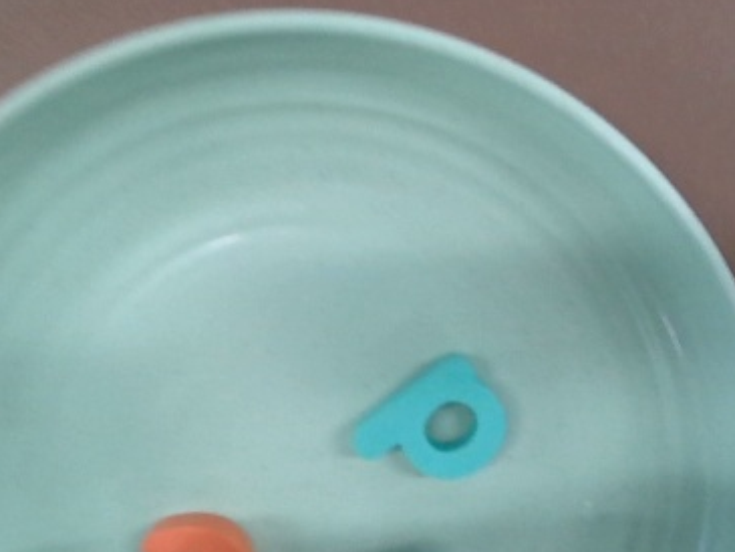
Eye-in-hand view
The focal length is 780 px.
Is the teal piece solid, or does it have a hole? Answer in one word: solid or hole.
Hole
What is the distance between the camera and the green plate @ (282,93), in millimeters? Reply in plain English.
The distance from the camera to the green plate @ (282,93) comes out to 164 mm.
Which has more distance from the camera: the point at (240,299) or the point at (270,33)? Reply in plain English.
Of the point at (270,33) and the point at (240,299), the camera is farther from the point at (240,299).
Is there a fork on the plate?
No, there is no fork in view on the plate.
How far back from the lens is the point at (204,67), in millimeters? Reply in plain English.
Measured from the camera, the point at (204,67) is 157 mm away.
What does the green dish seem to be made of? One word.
Plastic
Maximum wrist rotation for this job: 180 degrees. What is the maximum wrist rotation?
The maximum wrist rotation is 180 degrees.
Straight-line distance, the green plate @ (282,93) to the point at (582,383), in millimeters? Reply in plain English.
Measured point to point, the green plate @ (282,93) and the point at (582,383) are 92 mm apart.
